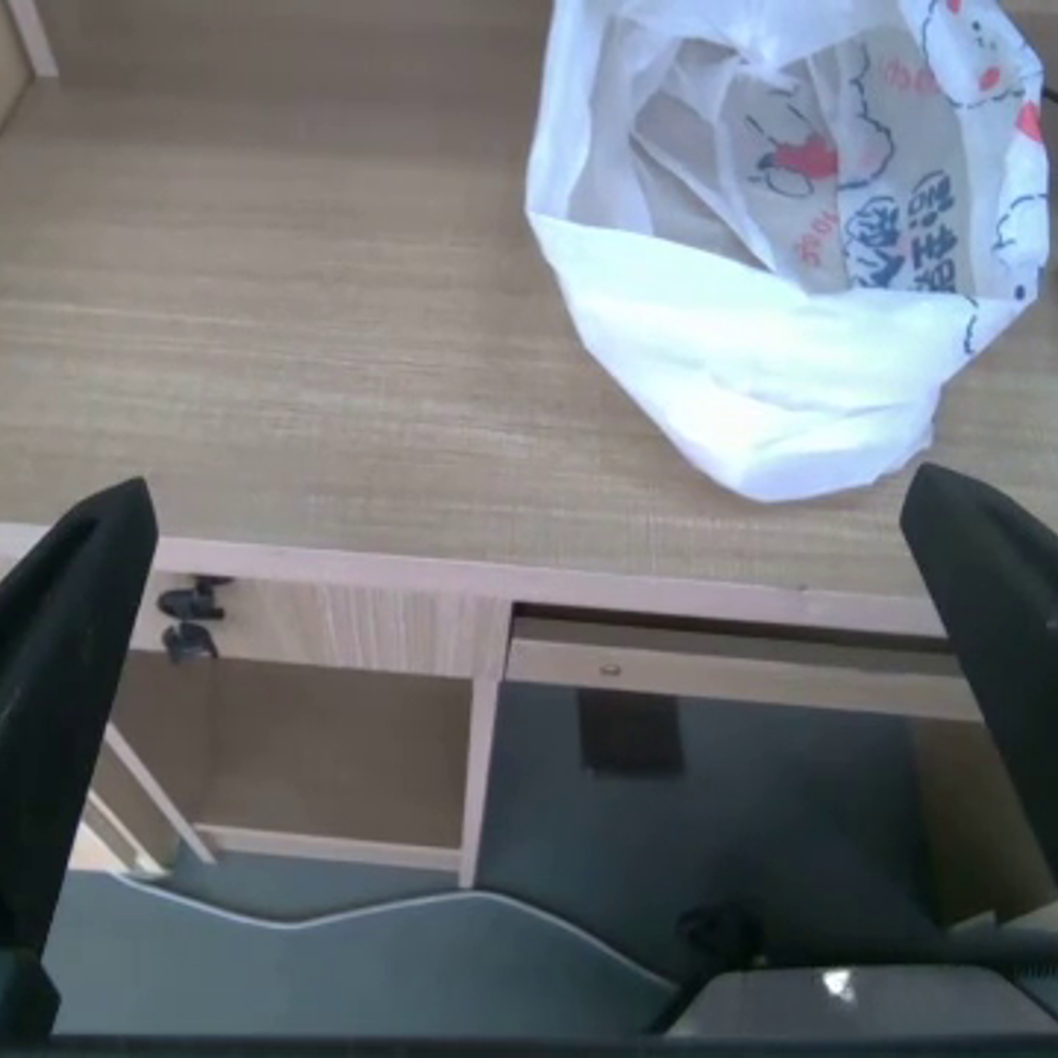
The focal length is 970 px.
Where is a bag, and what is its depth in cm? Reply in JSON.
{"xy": [792, 163], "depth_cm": 54.9}
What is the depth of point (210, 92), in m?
0.586
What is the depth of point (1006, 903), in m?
0.901
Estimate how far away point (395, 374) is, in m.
0.463
